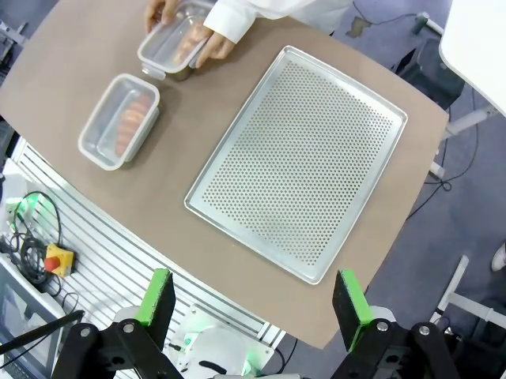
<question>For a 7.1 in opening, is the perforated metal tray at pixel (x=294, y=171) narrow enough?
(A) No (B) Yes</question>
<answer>A</answer>
